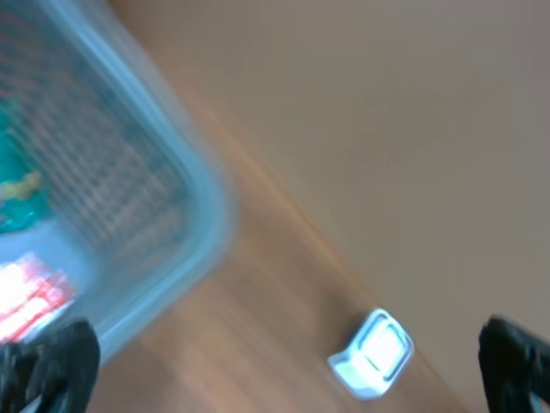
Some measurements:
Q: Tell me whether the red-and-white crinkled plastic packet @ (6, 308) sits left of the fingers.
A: yes
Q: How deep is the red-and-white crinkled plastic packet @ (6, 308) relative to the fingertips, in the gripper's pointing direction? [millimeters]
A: about 225 millimeters
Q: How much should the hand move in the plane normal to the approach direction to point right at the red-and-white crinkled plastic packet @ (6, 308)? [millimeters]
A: 296 millimeters to the left, 189 millimeters down
